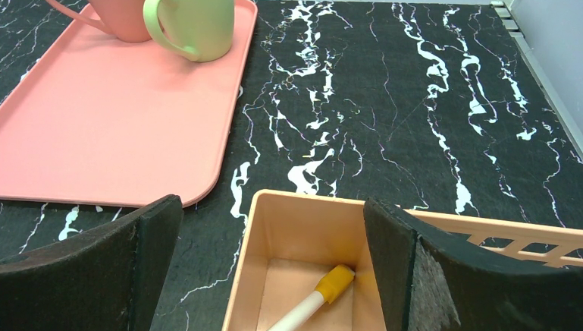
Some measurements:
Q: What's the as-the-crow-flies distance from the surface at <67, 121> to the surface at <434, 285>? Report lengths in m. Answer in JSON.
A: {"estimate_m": 0.34}
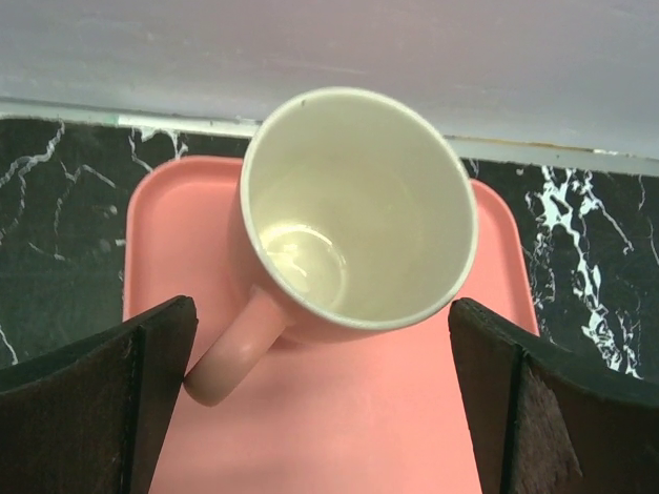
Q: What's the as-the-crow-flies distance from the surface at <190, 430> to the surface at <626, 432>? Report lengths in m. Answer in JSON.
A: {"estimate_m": 0.18}
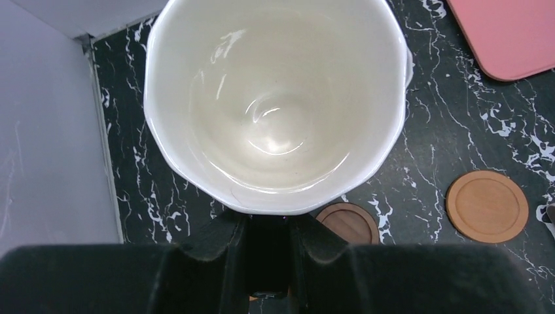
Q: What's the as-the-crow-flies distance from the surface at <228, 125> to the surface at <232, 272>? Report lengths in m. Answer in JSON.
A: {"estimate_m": 0.05}
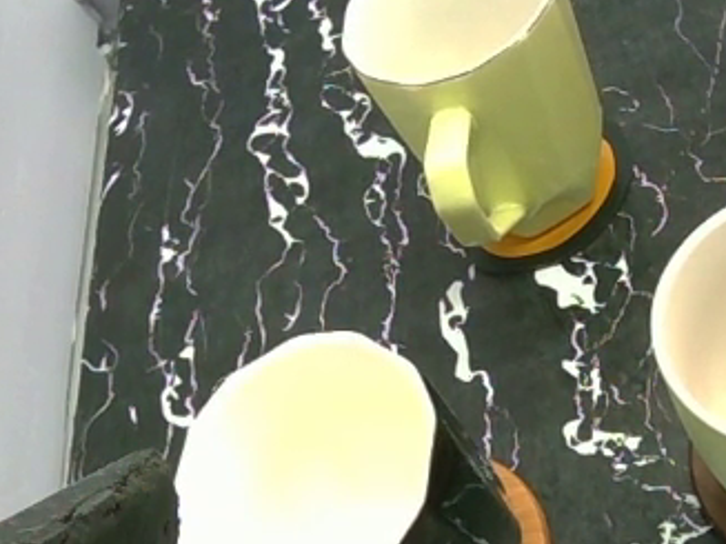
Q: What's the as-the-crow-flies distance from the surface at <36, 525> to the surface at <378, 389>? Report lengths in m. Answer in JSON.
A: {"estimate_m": 0.17}
